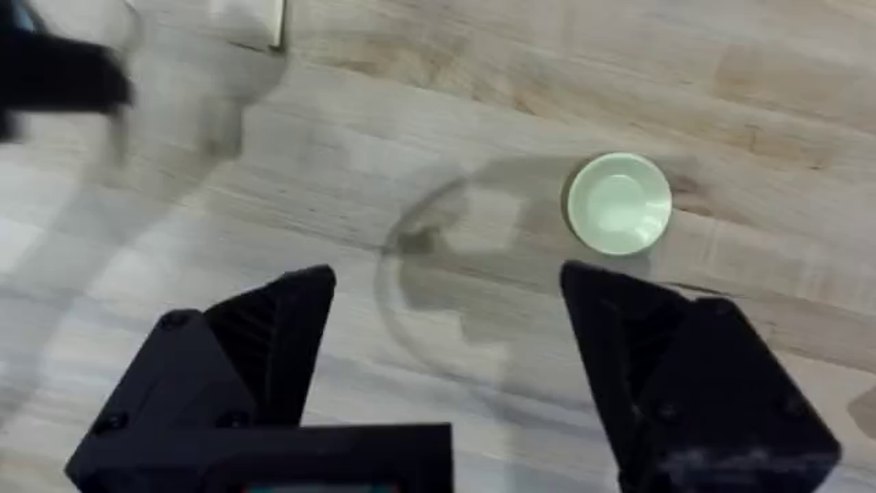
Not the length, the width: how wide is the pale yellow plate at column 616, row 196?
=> Approx. 8.3 cm
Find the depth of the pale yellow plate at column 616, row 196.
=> Approx. 39.1 cm
